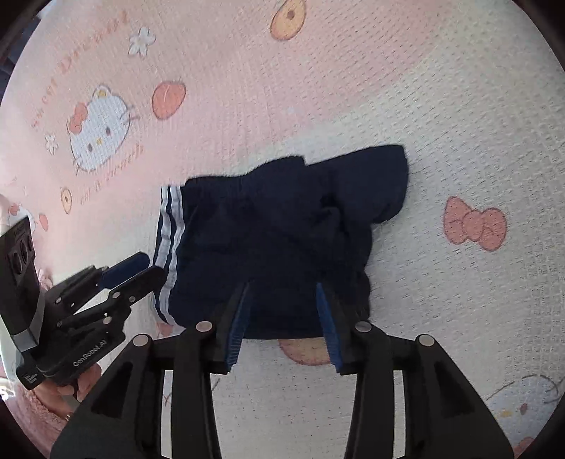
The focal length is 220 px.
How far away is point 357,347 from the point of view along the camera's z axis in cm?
7.1

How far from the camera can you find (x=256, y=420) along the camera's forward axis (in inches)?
7.71

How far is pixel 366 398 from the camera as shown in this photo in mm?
46

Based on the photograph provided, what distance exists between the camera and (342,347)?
0.236 ft

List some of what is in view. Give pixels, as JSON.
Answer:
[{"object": "pink bow", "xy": [474, 227]}]

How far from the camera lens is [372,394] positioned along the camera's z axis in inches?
1.86

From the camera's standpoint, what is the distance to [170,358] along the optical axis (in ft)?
0.212
